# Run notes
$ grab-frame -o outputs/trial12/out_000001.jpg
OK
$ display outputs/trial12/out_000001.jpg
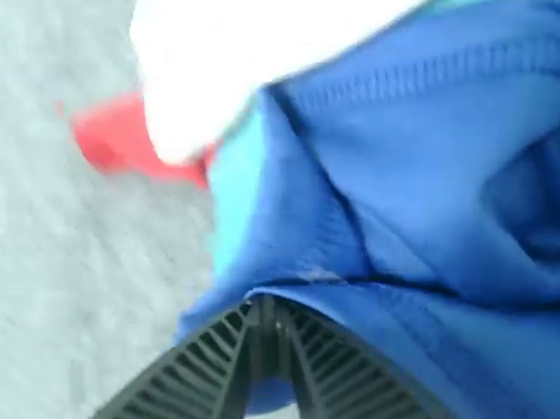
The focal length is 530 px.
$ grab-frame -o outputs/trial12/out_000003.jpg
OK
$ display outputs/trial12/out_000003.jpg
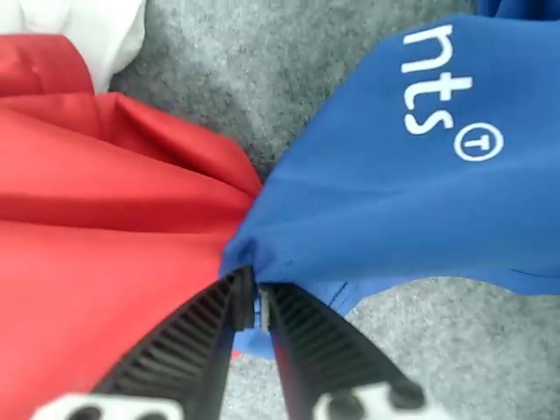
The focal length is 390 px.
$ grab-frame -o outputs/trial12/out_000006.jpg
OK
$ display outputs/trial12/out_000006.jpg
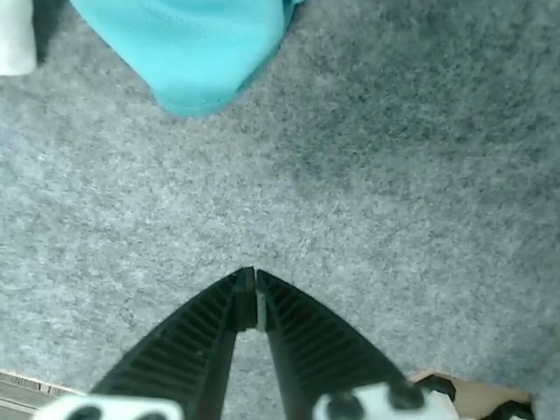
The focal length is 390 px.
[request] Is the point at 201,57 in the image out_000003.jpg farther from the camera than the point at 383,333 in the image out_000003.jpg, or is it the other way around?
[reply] point at 383,333 in the image out_000003.jpg
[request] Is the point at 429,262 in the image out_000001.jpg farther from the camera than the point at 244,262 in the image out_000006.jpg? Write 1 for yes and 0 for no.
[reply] 0
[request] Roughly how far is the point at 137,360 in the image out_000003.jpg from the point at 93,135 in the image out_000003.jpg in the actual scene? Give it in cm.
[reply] 6.8
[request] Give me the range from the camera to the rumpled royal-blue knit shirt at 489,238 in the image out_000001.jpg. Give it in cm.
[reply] 11.4
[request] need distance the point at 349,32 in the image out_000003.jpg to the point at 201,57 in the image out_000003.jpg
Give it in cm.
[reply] 5.9
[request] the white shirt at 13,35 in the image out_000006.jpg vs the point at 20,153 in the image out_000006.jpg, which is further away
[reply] point at 20,153 in the image out_000006.jpg
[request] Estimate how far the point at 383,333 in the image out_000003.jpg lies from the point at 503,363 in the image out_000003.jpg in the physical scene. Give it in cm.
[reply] 6.0
